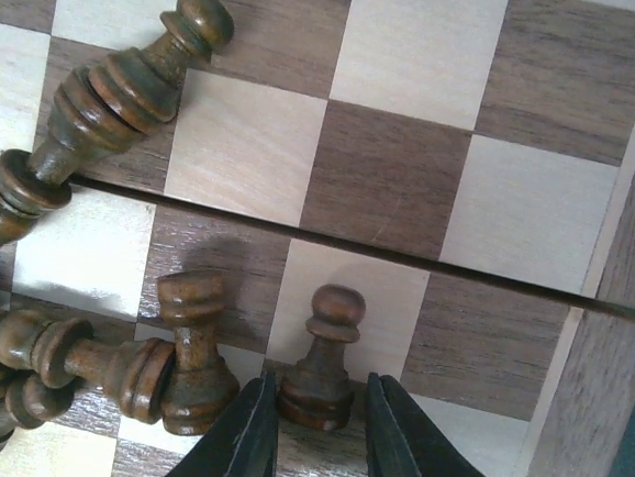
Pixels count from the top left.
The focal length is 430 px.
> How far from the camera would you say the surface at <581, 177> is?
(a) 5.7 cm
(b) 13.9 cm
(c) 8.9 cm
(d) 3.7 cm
c
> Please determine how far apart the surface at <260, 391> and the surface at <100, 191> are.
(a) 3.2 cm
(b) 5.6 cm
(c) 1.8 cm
b
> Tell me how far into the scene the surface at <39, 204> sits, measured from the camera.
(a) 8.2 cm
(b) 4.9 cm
a
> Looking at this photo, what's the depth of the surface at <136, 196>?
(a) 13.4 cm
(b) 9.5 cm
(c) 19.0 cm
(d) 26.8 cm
b
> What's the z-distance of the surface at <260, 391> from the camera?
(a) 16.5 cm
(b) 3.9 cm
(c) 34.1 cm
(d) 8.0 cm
d
